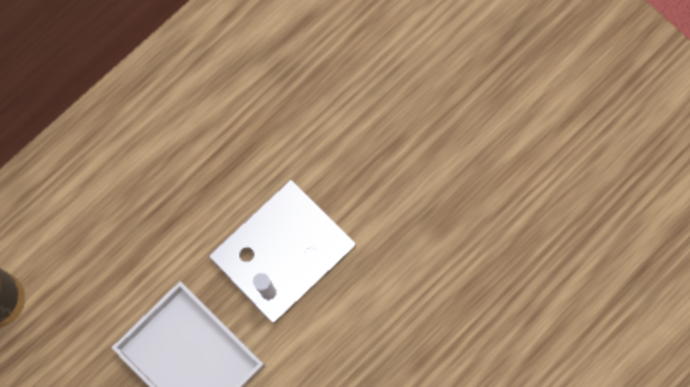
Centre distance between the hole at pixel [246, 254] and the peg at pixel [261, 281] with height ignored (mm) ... 33
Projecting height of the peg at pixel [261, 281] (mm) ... 45
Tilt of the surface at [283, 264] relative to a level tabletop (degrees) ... 0
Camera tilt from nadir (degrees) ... 15
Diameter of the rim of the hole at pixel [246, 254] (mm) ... 12
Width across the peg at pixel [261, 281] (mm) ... 12
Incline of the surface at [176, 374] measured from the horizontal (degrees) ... 0
